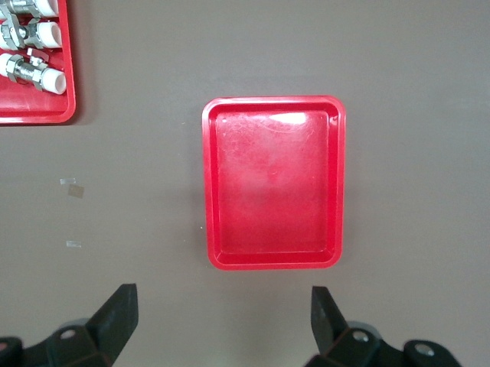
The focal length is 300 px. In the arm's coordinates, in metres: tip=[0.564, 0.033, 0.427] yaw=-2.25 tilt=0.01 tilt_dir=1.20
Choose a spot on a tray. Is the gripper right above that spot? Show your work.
Tray: at (272, 184)
Where the gripper would land: (241, 188)
Offset right in the image ≈ 0.061 m
Offset up in the image ≈ 0.008 m
Image right, in the arm's axes = (cos(yaw), sin(yaw)) = (cos(-2.25), sin(-2.25)) = (-0.628, -0.778)
Image up, in the arm's axes = (-sin(yaw), cos(yaw)) = (0.778, -0.628)
Move = offset right · image right + offset up · image up = 0.061 · (-0.628, -0.778) + 0.008 · (0.778, -0.628) = (-0.032, -0.052) m
New position = tip + move = (0.564, 0.033) + (-0.032, -0.052) = (0.532, -0.019) m
Distance to move = √((-0.032)² + (-0.052)²) = 0.061 m
Lined up (within 0.02 m)? 0.061 ≥ 0.02, so no
